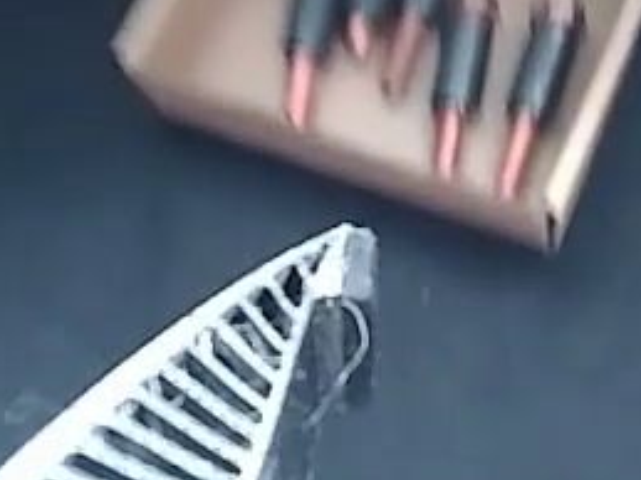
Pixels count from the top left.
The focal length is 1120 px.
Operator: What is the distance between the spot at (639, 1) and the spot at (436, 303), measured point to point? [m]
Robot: 0.122
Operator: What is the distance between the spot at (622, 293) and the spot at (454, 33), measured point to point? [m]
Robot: 0.107
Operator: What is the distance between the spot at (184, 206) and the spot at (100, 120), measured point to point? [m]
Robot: 0.051
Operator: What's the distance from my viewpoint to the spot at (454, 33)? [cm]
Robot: 39.3
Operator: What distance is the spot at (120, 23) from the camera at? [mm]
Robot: 441
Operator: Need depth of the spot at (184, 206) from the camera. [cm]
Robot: 41.4
